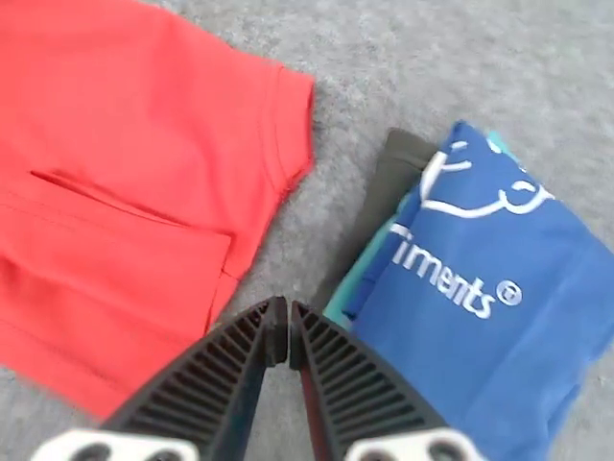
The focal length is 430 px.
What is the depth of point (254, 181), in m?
0.221
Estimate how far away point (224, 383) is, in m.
0.094
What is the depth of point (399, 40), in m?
0.290
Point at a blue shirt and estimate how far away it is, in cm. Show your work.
Location: (483, 297)
Opposite edges: (397, 219), (581, 380)
Apparent size = sqrt((581 - 397)^2 + (380 - 219)^2) = 244 px
Physical size: about 13.2 cm
Distance = focal length * physical size / apparent size = 430 * 13.2 / 244 = 23.3 cm
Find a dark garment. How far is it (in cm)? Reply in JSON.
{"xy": [406, 156], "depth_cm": 26.4}
